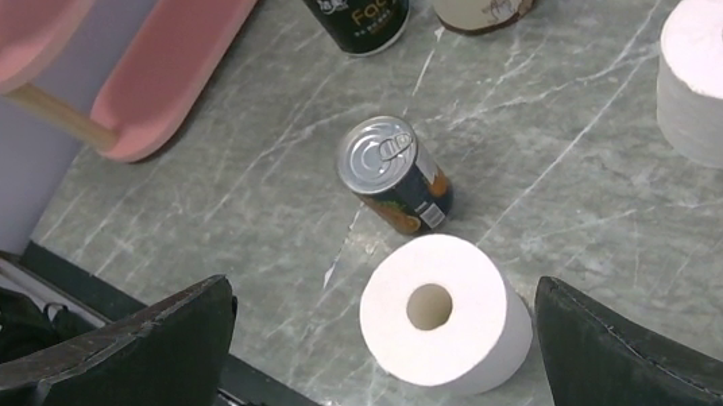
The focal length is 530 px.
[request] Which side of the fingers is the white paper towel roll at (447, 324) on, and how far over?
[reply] 0.037 m right
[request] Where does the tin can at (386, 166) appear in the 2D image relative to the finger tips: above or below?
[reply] Above
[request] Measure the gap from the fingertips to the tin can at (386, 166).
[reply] Approx. 0.292 m
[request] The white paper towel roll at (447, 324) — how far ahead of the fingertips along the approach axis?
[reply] Approx. 0.103 m
